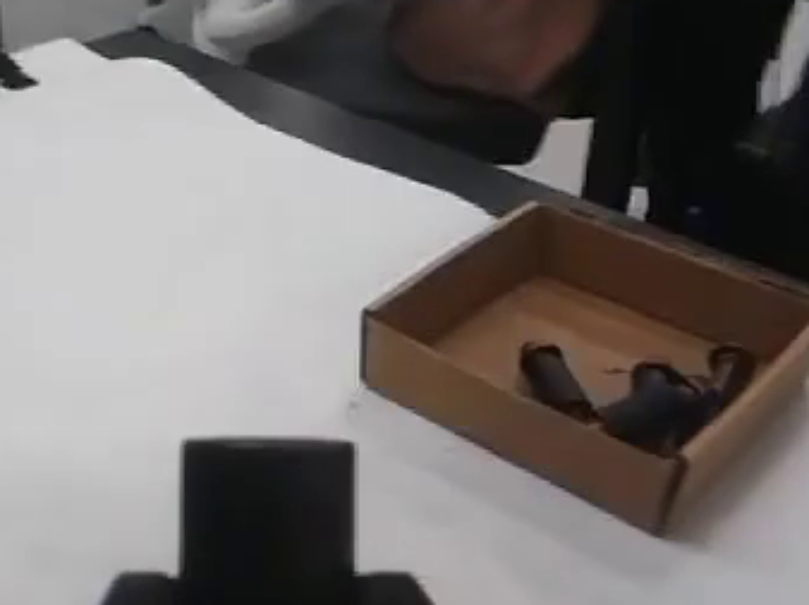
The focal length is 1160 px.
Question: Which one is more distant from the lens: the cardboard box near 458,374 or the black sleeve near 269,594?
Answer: It would be the cardboard box.

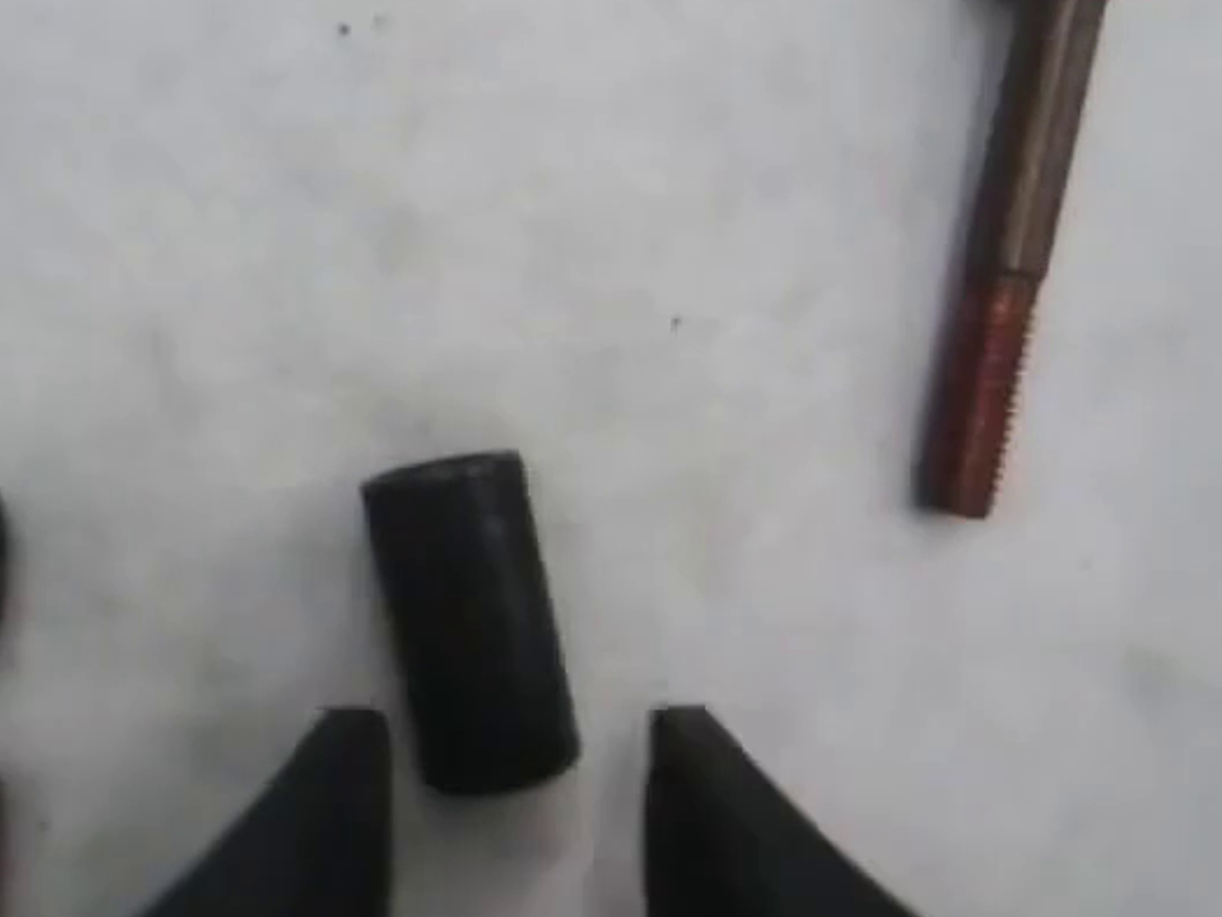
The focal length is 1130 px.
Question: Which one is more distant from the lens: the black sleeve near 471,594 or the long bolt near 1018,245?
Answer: It would be the long bolt.

